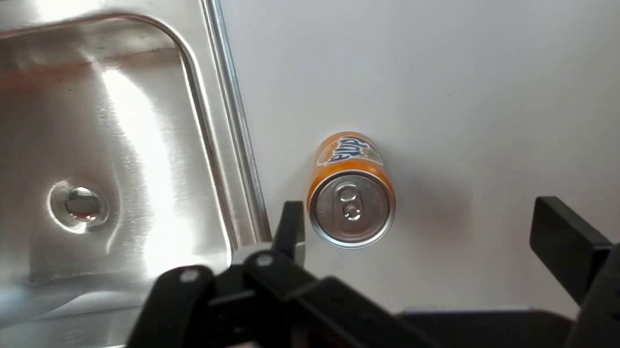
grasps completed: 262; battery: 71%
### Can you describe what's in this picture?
An orange soda can stands on a pale surface beside a stainless steel sink, with black gripper fingers reaching in from the bottom and right edges.

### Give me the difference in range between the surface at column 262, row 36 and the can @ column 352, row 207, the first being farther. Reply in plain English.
The camera's distance to the surface at column 262, row 36 is greater than its distance to the can @ column 352, row 207 by 0.060 m.

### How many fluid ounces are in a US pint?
There are 16 US fluid ounces in a US pint.

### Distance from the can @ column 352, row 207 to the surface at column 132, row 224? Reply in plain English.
The distance separating the surface at column 132, row 224 and the can @ column 352, row 207 is roughly 0.327 m.

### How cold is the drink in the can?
I can't tell the drink's temperature from a photo.

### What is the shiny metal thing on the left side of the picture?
A stainless steel sink

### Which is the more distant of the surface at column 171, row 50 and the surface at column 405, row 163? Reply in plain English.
Of the pair the surface at column 171, row 50 and the surface at column 405, row 163, the one farther out is the surface at column 171, row 50.

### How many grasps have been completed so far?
262 grasps have been completed so far.

